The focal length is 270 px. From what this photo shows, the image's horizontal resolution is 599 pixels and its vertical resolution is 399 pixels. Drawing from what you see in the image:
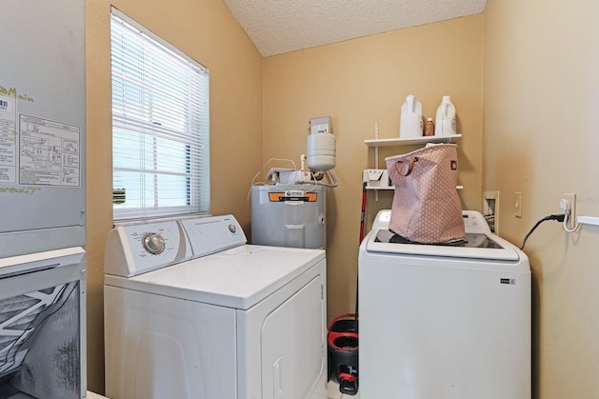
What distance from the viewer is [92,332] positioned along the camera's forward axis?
4.05ft

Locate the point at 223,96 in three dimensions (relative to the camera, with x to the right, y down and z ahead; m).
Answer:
(-0.60, -0.80, 2.12)

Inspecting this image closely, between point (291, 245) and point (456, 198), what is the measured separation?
1.06 m

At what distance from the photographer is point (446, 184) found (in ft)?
4.53

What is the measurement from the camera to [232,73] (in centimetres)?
224

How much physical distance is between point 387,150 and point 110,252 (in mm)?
2060

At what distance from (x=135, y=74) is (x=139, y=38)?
21 cm

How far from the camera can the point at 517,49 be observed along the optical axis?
1410 millimetres

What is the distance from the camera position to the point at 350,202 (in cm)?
244

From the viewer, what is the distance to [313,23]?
2.27 meters

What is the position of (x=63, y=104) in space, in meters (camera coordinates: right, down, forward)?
(-0.57, -0.23, 0.65)

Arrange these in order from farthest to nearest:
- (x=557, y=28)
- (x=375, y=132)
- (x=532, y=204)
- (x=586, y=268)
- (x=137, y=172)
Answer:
(x=375, y=132) > (x=137, y=172) > (x=532, y=204) > (x=557, y=28) > (x=586, y=268)

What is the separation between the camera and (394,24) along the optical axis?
2227 millimetres

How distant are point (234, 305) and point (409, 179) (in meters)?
1.08

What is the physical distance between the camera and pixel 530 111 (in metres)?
1.25

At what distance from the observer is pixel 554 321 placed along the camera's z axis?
105 cm

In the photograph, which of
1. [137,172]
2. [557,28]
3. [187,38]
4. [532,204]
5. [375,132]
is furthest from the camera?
[375,132]

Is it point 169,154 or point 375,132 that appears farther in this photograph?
point 375,132

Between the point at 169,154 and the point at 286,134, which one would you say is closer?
the point at 169,154

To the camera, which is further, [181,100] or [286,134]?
[286,134]

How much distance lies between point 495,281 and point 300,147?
1856 millimetres

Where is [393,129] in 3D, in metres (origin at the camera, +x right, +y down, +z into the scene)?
(0.80, -0.60, 2.30)

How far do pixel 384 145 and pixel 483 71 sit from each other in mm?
886
